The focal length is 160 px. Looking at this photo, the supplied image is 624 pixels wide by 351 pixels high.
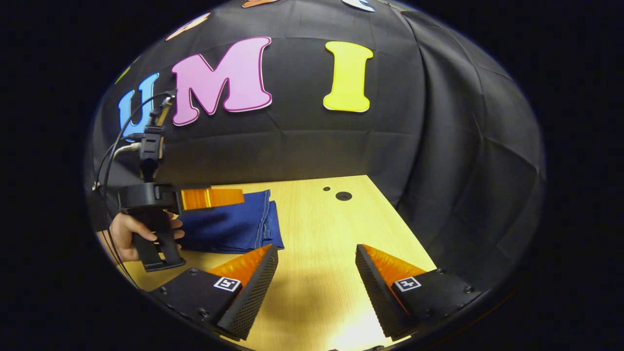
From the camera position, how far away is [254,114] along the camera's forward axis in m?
0.407

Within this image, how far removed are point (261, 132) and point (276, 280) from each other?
455 millimetres

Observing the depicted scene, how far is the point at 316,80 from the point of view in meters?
0.369

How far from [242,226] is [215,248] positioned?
0.100 meters

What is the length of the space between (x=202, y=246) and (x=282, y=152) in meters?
0.414

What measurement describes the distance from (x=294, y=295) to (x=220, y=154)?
1.714ft

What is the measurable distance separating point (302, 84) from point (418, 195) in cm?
66.6

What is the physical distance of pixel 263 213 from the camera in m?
0.390

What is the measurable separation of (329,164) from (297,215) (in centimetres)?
24.9

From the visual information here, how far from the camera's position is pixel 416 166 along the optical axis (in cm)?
57.3

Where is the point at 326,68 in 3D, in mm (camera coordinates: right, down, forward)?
(41, -369, 347)

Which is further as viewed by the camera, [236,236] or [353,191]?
[353,191]

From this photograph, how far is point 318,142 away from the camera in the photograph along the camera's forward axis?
0.504 m

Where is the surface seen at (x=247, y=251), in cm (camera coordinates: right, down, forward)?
(-14.8, 18.7, 29.8)

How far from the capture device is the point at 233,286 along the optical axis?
0.058 metres

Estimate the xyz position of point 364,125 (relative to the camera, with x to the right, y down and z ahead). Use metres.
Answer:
(0.175, -0.207, 0.481)

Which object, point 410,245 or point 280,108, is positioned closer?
point 410,245

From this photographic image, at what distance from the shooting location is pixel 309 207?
46.8cm

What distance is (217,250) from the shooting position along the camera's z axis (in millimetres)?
288

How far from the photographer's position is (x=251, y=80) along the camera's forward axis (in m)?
0.337
